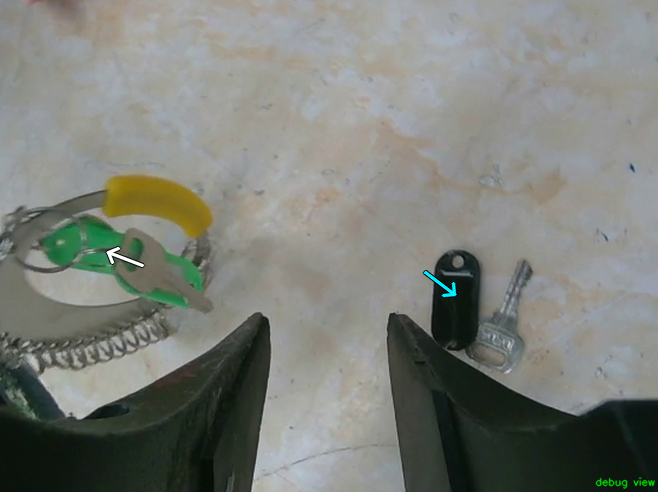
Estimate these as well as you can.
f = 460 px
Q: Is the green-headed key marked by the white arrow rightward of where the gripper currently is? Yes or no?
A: No
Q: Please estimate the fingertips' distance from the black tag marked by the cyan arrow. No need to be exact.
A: Roughly 9 cm
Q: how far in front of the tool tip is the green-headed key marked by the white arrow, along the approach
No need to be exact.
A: Roughly 3 cm
